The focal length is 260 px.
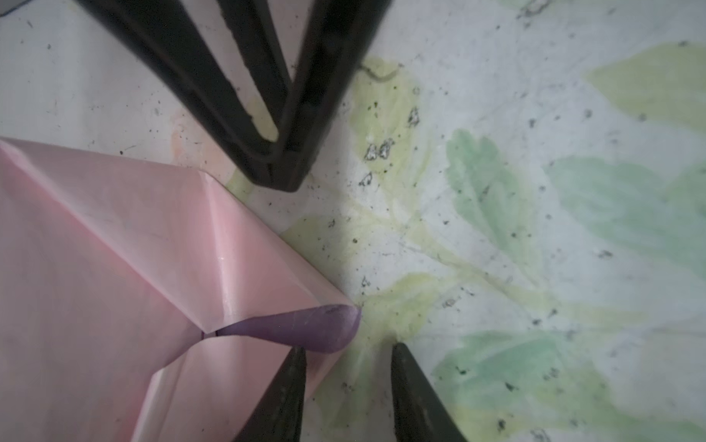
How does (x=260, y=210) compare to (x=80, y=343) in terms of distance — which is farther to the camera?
(x=260, y=210)

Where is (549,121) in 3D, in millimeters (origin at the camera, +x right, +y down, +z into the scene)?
(65, -31, 85)

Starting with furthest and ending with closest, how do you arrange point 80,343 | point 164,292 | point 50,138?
point 50,138, point 164,292, point 80,343

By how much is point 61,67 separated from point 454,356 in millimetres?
286

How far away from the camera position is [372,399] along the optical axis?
10.6 cm

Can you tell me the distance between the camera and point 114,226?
87 millimetres

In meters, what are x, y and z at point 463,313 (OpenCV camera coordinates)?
(0.040, 0.031, 0.095)

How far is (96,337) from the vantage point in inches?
3.24

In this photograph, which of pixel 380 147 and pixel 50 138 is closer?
pixel 380 147

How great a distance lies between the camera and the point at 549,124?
3.37 inches

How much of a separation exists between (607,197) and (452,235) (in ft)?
0.15

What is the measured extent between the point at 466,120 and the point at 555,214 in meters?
0.04

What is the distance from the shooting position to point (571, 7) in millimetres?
83

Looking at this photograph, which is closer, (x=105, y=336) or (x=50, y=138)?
(x=105, y=336)

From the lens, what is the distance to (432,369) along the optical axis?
0.10 meters

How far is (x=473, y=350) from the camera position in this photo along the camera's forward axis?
9.4 centimetres

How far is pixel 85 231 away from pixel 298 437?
0.305 feet

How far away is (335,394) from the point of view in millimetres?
111

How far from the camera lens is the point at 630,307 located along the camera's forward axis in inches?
3.16

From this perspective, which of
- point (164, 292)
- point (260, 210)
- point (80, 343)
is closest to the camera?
point (80, 343)

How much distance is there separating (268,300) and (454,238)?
82 millimetres

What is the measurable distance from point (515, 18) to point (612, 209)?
0.218ft

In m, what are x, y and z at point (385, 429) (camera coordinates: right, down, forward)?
(0.013, 0.076, 0.105)
